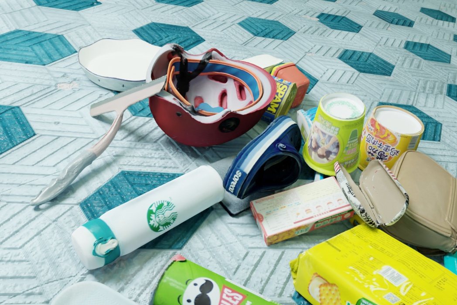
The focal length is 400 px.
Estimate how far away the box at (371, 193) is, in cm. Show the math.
Edges: (337, 161), (377, 227)
Actual size across the view ≈ 12.3 cm
Size in the image = √((377 − 337)² + (227 − 161)²) = 77 px
Depth = focal length × actual size ÷ size in the image = 400 × 12.3 ÷ 77 = 63.9 cm
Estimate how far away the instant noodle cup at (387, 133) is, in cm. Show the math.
Edges: (362, 132), (423, 132)
Actual size across the view ≈ 12.8 cm
Size in the image = 423 − 362 = 61 px
Depth = focal length × actual size ÷ size in the image = 400 × 12.8 ÷ 61 = 83.9 cm
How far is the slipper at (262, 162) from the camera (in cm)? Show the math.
Edges: (227, 191), (299, 128)
Actual size across the view ≈ 16.3 cm
Size in the image = √((299 − 227)² + (191 − 128)²) = 96 px
Depth = focal length × actual size ÷ size in the image = 400 × 16.3 ÷ 96 = 67.9 cm
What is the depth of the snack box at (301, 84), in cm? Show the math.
Edges: (276, 65), (299, 105)
Actual size across the view ≈ 10.9 cm
Size in the image = √((299 − 276)² + (105 − 65)²) = 46 px
Depth = focal length × actual size ÷ size in the image = 400 × 10.9 ÷ 46 = 94.8 cm
